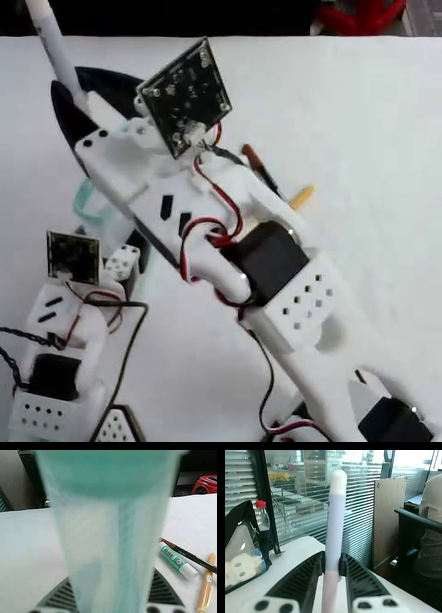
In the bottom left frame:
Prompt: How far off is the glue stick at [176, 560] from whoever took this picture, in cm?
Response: That's 24.1 centimeters.

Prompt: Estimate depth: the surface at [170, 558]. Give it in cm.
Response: I'd say 24.8 centimeters.

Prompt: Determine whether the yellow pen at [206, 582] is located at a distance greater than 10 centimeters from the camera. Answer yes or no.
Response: yes

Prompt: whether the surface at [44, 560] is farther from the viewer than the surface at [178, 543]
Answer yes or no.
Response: no

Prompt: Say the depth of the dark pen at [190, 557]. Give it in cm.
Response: I'd estimate 25.1 centimeters.

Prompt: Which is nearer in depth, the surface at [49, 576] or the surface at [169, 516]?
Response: Should be the surface at [49, 576].

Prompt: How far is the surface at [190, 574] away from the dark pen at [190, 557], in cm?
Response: Approximately 3.8 centimeters.

